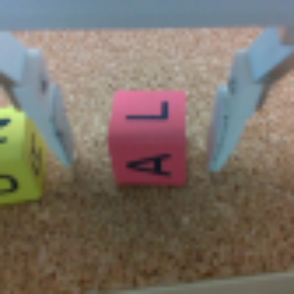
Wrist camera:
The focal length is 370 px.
Suppose a toss meant for the yellow block at pixel (22, 152) hit the pink block at pixel (148, 131) instead. Did it go wide to the right or left of the target, as seen by the camera? Answer: right
Sweeping across the image from its left edge, which of the pink block at pixel (148, 131) or the yellow block at pixel (22, 152) would the gripper draw level with first? Answer: the yellow block
